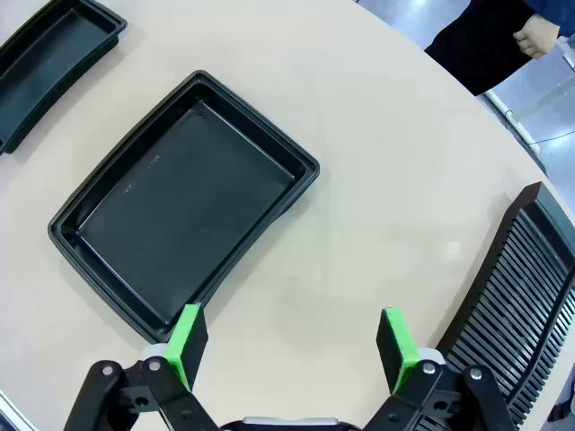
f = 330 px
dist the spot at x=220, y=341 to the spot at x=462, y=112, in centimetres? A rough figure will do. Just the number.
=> 35
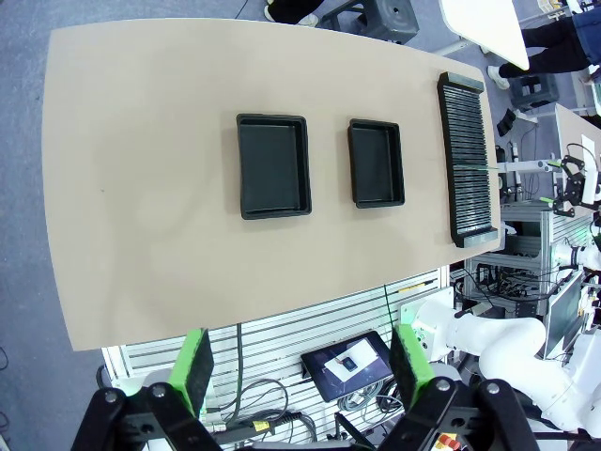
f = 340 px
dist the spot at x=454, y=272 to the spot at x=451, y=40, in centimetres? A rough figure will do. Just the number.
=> 169
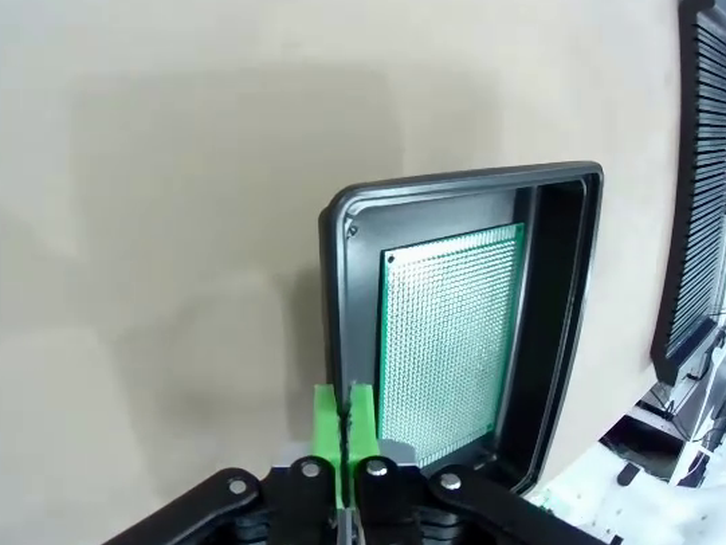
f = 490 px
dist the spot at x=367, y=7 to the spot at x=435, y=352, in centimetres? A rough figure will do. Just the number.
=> 16
